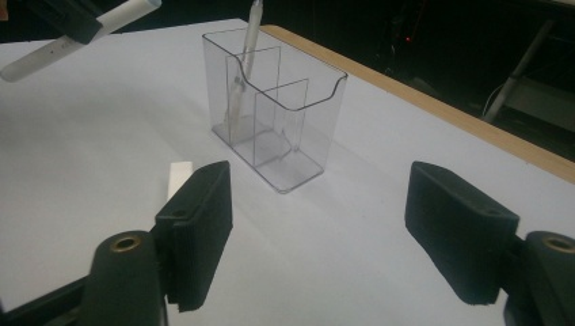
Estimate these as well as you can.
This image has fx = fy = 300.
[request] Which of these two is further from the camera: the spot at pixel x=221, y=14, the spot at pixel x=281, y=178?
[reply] the spot at pixel x=221, y=14
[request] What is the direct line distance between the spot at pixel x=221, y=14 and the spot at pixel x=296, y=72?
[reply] approx. 619 millimetres
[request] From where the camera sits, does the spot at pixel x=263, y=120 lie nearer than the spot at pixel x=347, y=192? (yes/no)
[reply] yes
